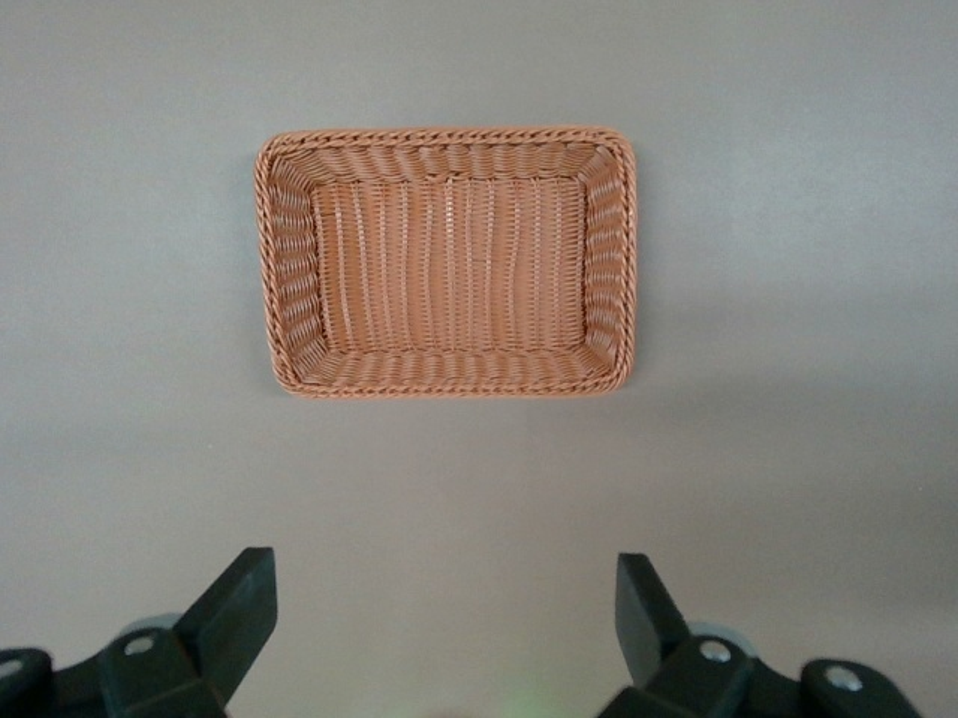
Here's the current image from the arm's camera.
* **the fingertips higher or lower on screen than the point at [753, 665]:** higher
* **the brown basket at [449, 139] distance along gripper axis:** 37 centimetres
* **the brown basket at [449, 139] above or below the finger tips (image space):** above
